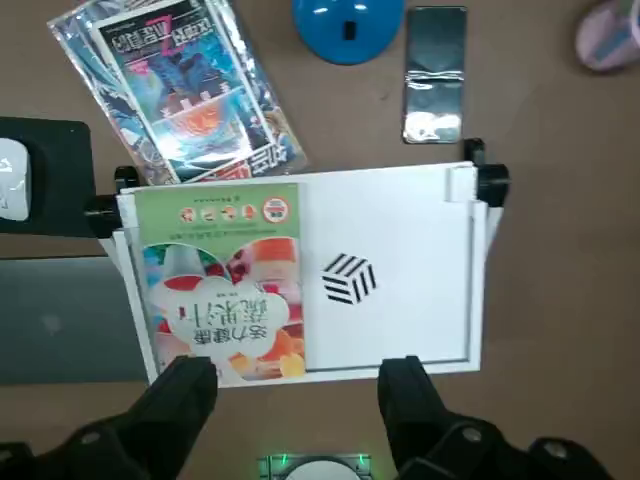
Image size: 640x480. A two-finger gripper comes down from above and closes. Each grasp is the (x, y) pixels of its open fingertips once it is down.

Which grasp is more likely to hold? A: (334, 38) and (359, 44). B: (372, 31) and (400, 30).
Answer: A

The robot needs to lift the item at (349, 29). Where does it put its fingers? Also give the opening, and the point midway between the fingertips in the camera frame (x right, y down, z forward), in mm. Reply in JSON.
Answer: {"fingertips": [[334, 35], [362, 35]], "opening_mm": 35, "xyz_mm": [32, -264, 486]}

